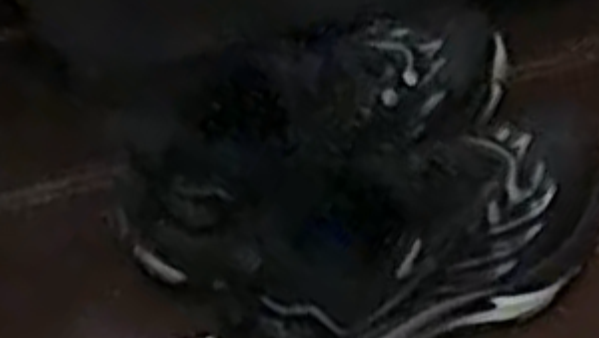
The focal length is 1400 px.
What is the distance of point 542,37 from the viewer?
0.97m

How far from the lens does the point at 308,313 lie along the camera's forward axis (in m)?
0.79

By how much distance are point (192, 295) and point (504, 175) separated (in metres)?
0.21

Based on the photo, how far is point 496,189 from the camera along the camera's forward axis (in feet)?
2.72

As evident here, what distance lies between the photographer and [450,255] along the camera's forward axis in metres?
0.81

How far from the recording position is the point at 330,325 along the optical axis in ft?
2.58

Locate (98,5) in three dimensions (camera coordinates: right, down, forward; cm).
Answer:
(-12.2, -10.0, 86.5)

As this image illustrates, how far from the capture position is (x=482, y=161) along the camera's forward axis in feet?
2.71

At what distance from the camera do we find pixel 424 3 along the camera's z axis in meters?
0.94

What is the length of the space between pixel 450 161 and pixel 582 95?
182 millimetres

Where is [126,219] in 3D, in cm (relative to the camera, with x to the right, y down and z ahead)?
(-10.9, 3.2, 89.0)

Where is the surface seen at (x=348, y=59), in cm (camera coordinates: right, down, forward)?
(3.0, -6.8, 86.7)

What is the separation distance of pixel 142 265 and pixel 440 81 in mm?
224

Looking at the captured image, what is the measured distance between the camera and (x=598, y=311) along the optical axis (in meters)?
0.89

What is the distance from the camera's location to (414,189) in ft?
2.59
